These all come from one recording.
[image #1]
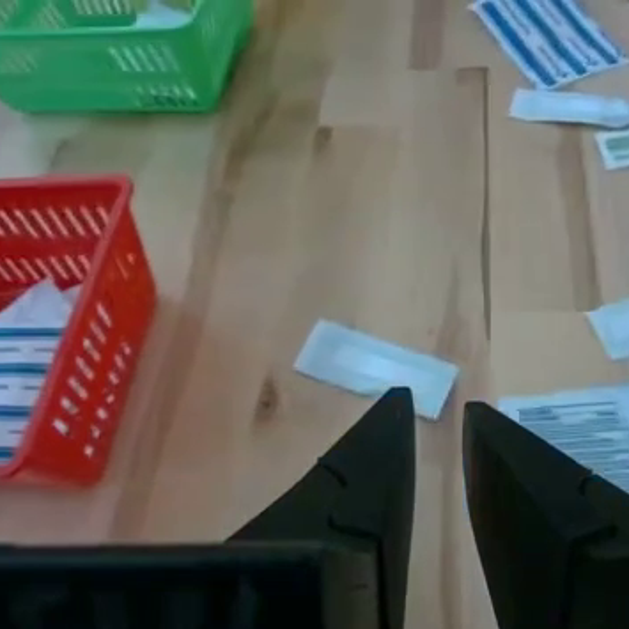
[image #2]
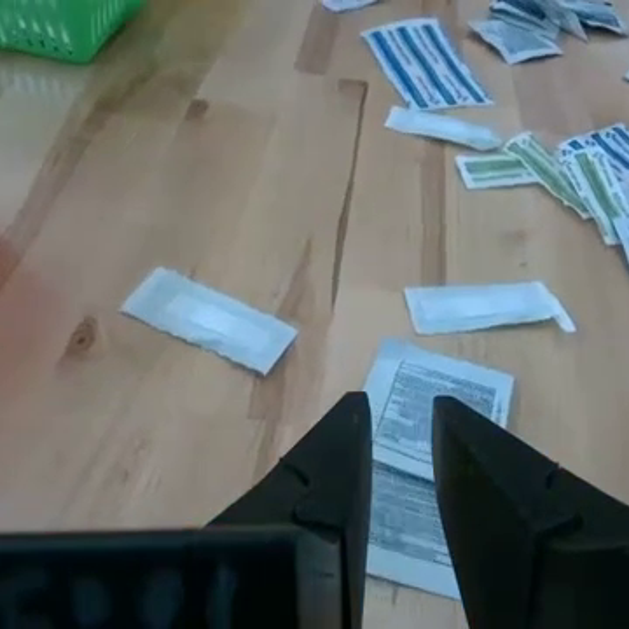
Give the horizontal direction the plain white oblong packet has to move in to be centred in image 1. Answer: Left.
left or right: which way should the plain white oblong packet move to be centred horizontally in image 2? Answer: Right.
